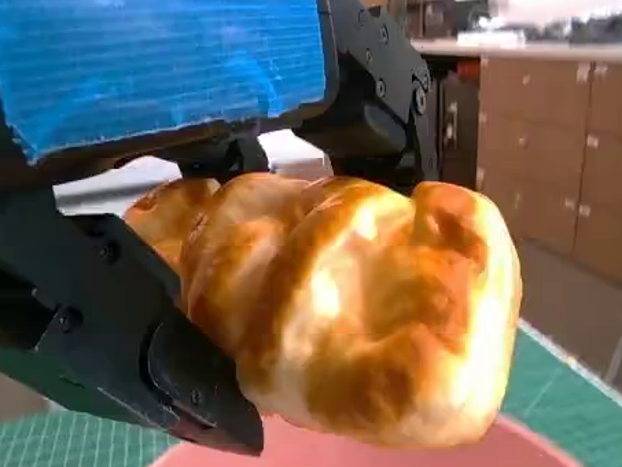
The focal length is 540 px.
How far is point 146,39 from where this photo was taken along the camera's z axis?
6.2 centimetres

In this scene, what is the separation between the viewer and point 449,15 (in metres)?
2.93

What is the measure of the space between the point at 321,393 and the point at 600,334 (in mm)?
1763

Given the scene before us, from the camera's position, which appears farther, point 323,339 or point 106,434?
point 106,434

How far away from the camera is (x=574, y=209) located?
200.3 centimetres

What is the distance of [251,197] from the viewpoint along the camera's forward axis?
12.5 centimetres

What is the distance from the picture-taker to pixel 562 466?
21.8 cm

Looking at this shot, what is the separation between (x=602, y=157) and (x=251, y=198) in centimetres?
203.9

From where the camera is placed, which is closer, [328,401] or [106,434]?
[328,401]

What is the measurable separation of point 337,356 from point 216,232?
38mm

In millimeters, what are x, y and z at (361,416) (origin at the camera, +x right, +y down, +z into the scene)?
(9, 33, 100)

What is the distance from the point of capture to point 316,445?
0.27 meters

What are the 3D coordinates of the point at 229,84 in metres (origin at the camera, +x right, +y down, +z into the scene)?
(-0.011, -0.020, 0.072)

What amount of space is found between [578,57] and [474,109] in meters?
0.71

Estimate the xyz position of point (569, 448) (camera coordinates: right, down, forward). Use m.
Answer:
(0.169, 0.141, 0.354)

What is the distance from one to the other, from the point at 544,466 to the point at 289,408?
0.552 ft

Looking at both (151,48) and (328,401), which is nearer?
(151,48)

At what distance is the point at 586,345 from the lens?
1.56 m

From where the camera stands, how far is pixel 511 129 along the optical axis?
2.27m

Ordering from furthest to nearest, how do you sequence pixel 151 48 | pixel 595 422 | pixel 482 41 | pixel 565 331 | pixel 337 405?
1. pixel 482 41
2. pixel 565 331
3. pixel 595 422
4. pixel 337 405
5. pixel 151 48

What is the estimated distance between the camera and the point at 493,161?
7.908 ft

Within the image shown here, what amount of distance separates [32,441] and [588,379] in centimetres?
41.8

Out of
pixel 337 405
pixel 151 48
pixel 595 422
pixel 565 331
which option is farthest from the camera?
pixel 565 331
